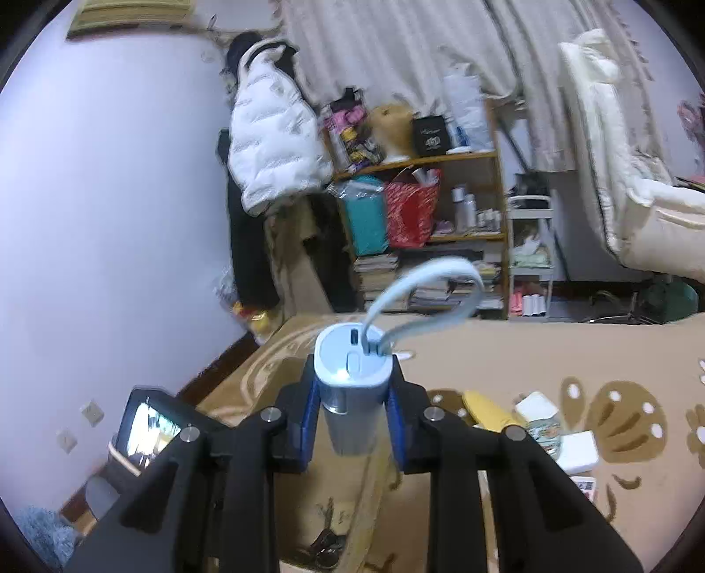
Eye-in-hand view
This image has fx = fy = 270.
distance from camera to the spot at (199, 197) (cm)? 112.8 centimeters
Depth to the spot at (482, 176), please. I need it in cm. 108.2 centimeters
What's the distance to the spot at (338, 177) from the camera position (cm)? 108.5 centimeters
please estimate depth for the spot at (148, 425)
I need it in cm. 12.8 centimeters
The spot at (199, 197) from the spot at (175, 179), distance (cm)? 16.4 centimeters
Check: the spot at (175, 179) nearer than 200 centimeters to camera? Yes
